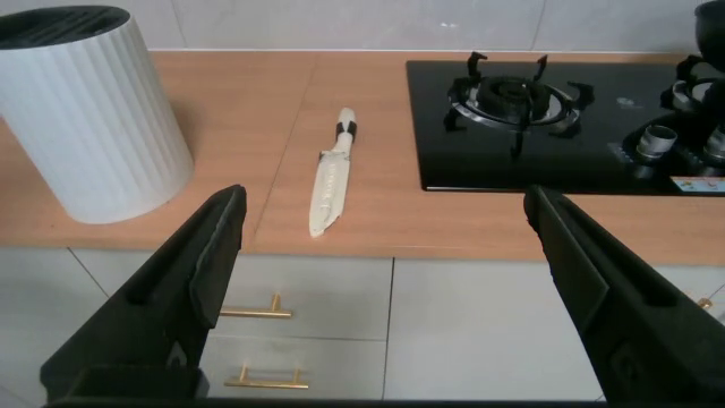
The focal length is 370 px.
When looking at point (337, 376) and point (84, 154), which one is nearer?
point (84, 154)

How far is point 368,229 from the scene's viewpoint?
43.6cm

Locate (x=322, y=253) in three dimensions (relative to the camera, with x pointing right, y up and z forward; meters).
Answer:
(-0.044, -0.058, 0.425)

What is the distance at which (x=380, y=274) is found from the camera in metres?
0.482

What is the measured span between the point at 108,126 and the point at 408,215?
0.332 metres

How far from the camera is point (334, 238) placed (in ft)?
1.395

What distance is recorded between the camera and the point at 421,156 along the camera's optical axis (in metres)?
0.530

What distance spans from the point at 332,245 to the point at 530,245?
228 millimetres

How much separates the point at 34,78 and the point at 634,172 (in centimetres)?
69.2

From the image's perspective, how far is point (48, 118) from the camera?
1.109 ft

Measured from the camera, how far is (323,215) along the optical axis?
43.5 centimetres

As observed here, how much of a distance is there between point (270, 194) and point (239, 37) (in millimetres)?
535

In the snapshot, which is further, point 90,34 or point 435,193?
point 435,193

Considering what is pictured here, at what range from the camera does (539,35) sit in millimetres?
812

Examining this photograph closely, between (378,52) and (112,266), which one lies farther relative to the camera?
(378,52)

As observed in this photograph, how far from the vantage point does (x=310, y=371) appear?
0.757m

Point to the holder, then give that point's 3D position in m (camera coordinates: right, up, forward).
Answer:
(91, 113), at (-0.256, 0.084, 0.349)

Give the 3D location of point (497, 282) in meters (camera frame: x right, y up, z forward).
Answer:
(0.180, -0.106, 0.486)

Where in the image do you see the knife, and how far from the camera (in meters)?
(331, 188), 0.465 meters
